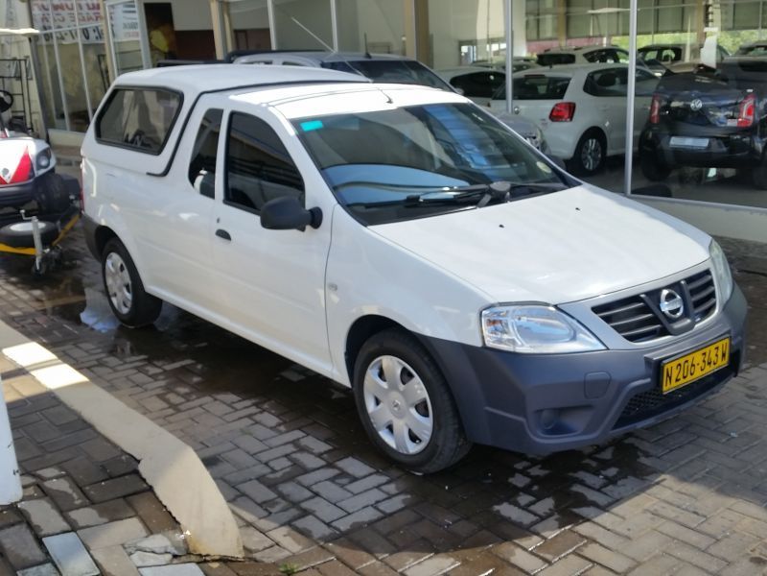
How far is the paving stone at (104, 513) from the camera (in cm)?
341.8
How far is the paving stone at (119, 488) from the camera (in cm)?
362.9
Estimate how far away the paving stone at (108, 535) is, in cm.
327.5
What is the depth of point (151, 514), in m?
3.459
